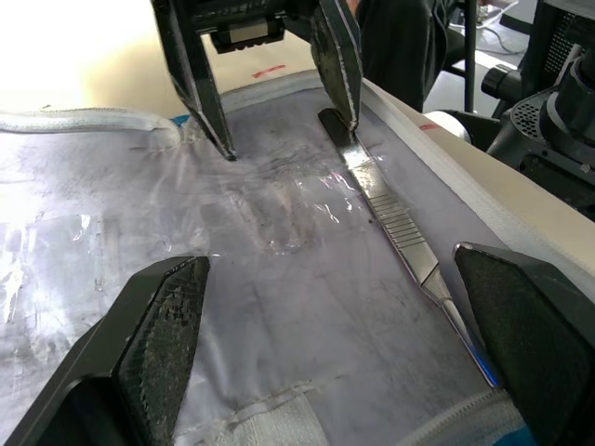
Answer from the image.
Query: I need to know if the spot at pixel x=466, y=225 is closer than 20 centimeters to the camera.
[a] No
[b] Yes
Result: [b] Yes
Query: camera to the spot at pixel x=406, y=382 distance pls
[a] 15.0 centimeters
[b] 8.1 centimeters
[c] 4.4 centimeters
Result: [b] 8.1 centimeters
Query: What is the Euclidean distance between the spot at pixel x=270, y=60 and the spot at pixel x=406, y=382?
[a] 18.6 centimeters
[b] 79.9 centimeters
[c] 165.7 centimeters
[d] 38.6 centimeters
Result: [a] 18.6 centimeters
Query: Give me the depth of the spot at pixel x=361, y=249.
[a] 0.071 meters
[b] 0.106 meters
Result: [b] 0.106 meters
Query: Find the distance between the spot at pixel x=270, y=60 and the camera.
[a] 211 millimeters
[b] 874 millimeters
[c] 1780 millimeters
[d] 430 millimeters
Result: [a] 211 millimeters
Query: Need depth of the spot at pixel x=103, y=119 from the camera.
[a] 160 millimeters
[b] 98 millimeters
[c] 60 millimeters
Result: [a] 160 millimeters
